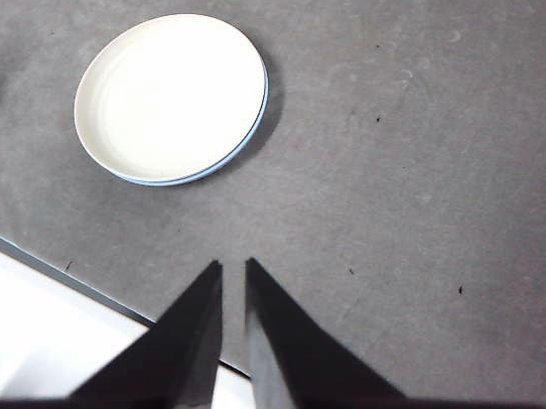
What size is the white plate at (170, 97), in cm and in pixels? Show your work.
True size ≈ 19.7 cm
Edges: (104, 166), (239, 31)
Apparent size = √((239 − 104)² + (166 − 31)²) = 191 px
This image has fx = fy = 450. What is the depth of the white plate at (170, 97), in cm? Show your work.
Distance = focal length × true size / apparent size = 450 × 19.7 / 191 = 46.4 cm
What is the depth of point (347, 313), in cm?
36.4
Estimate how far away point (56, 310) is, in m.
0.427
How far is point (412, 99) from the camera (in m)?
0.431
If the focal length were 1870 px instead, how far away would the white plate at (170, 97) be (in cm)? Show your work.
Distance = focal length × true size / apparent size = 1870 × 19.7 / 191 = 192.9 cm
